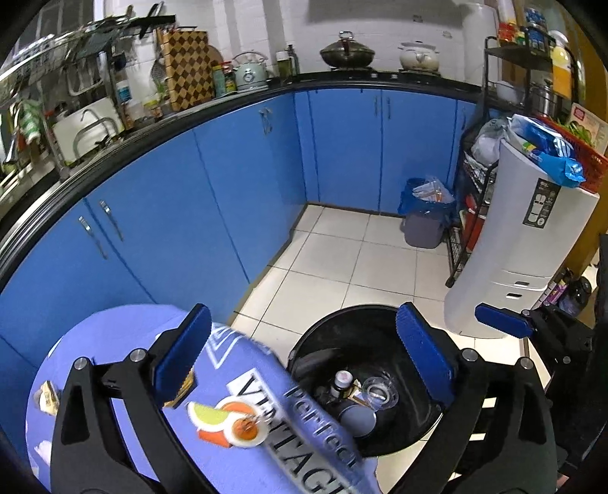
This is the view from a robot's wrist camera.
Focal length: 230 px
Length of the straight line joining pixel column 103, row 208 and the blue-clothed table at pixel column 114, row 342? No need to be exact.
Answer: 30 cm
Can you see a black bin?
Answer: yes
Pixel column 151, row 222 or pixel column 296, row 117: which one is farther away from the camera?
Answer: pixel column 296, row 117
